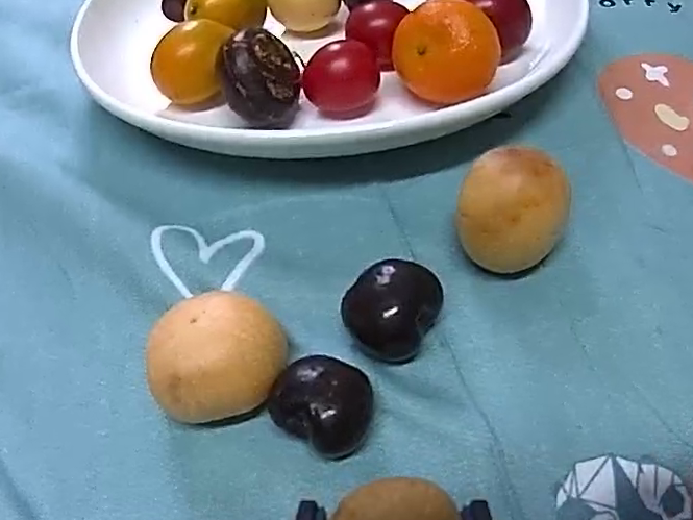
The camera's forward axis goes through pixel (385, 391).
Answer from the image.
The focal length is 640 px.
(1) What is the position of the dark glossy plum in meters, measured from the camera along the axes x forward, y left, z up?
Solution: 0.185, 0.020, -0.014
